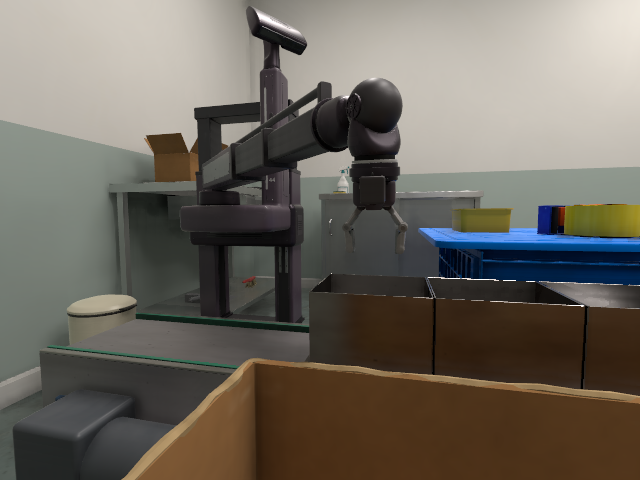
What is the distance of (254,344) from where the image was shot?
0.532 meters

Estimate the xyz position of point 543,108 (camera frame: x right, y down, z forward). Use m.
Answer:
(1.848, -1.087, 2.762)

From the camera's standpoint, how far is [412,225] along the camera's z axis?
2.546 meters

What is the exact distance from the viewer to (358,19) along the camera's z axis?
3055 mm

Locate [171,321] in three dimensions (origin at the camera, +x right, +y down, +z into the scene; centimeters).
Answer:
(-29.0, 15.9, 65.2)

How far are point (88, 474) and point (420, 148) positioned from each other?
10.113ft

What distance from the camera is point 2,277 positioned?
128.4cm

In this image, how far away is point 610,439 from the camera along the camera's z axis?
0.208 m

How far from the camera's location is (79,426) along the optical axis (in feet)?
1.275

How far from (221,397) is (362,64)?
3.367m

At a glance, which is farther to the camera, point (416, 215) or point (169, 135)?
point (416, 215)

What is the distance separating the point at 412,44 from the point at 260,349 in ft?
10.607

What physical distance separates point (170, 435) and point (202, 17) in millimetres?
3076

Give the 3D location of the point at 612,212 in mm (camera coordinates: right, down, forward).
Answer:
(530, -50, 605)

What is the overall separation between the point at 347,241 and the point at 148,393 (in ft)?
1.126

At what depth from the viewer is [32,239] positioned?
4.551 feet

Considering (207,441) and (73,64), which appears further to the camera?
(73,64)

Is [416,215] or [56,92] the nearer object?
[56,92]

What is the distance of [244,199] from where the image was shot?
6.416 ft

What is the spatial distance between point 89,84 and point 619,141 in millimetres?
3653

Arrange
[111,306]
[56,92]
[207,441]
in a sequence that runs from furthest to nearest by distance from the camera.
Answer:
[56,92], [111,306], [207,441]

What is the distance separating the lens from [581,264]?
0.527 meters

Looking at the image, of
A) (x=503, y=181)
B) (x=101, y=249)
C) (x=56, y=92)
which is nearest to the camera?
(x=56, y=92)
